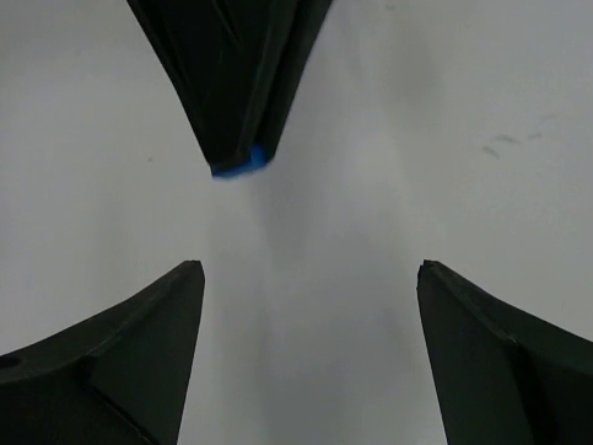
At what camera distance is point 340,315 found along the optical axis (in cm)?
31.4

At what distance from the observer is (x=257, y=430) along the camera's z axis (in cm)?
29.3

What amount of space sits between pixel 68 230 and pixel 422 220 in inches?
10.27

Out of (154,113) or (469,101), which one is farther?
(154,113)

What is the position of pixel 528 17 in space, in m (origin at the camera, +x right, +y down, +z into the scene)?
(0.200, -0.176, 0.398)

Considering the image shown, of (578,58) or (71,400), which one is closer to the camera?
(71,400)

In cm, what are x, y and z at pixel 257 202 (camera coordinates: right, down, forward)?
(-2.8, -1.5, 35.6)

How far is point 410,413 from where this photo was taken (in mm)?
285

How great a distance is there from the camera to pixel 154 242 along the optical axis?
1.159 feet

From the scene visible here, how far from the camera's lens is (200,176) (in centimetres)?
37.2

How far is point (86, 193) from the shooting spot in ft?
1.242

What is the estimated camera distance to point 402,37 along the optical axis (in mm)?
405

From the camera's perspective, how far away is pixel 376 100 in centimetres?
38.2

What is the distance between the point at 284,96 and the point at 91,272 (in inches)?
9.87

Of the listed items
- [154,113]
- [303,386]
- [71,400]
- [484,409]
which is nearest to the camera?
[71,400]

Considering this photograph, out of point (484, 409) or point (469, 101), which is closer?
point (484, 409)

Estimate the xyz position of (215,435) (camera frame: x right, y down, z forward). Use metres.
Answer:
(-0.048, 0.127, 0.294)

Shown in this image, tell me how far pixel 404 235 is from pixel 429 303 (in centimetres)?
19.8

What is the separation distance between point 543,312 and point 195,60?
0.262m

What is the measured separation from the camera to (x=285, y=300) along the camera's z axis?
32.3 centimetres

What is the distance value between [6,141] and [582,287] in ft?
1.488

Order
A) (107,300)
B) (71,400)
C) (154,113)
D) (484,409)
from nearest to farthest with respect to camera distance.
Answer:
(71,400), (484,409), (107,300), (154,113)

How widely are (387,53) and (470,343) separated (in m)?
0.345
